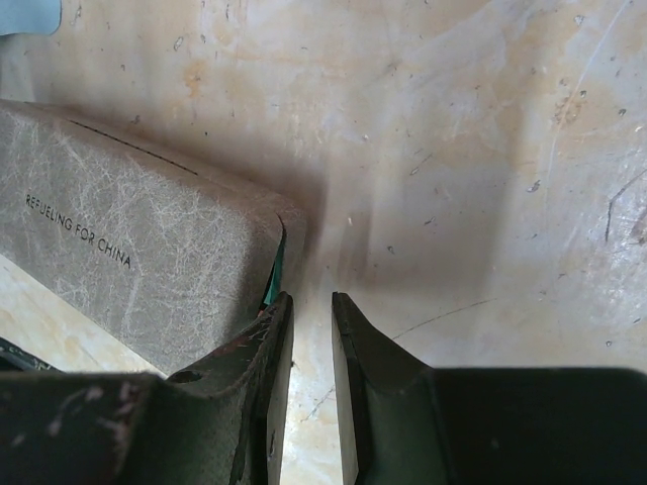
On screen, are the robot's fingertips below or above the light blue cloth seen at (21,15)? Below.
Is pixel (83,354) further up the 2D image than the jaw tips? No.
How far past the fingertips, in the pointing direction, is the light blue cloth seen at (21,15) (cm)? 12.5 centimetres.
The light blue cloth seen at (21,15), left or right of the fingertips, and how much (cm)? Left: 14.0 centimetres.
